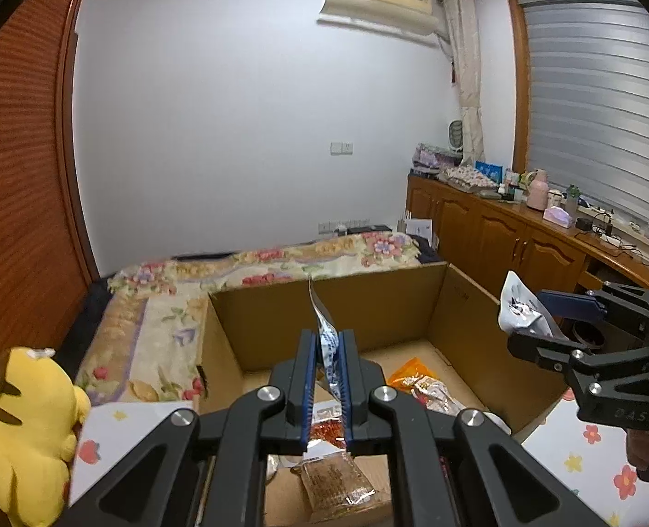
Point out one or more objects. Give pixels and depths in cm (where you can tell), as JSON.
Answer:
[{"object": "thin silver-and-blue foil snack packet", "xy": [327, 352], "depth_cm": 11.1}, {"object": "floral blanket", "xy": [286, 260], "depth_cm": 120.8}, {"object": "yellow plush toy", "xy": [24, 439]}, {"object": "orange packet", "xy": [408, 371], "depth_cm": 31.6}]

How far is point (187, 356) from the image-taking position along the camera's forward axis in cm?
69.0

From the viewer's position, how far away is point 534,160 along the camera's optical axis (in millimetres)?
1405

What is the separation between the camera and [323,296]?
0.32 meters

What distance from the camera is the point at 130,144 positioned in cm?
141.8

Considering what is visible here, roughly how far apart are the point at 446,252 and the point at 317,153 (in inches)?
45.19

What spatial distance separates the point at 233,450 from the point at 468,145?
7.087 feet

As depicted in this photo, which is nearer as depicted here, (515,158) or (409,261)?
(409,261)

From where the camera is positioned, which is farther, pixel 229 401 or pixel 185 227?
pixel 185 227

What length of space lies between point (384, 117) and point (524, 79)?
3.628ft

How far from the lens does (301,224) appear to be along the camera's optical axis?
2.08 metres

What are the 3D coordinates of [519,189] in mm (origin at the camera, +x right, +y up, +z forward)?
(1231, 471, 1438)

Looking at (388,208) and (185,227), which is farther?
(388,208)

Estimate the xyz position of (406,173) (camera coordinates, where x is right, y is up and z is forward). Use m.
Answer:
(0.658, 0.727, 2.143)

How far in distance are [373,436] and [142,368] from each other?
739 mm

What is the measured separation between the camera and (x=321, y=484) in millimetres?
180

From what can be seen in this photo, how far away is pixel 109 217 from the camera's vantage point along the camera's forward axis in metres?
1.56

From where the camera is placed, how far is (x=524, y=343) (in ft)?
0.44
